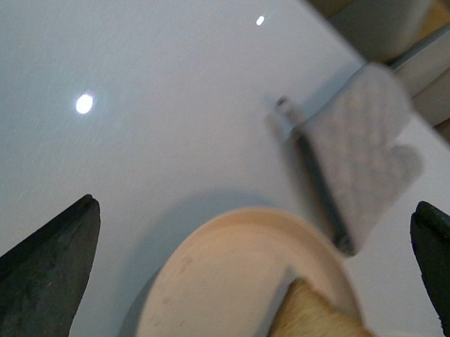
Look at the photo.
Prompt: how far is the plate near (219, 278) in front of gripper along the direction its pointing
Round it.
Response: 13 centimeters

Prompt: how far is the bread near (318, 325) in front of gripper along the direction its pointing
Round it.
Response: 11 centimeters

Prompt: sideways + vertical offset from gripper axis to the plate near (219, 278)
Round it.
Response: left by 1 centimeter; down by 19 centimeters

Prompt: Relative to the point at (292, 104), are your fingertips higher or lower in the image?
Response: lower

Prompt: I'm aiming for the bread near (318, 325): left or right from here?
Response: right

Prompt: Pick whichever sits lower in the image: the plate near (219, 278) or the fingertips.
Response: the plate near (219, 278)

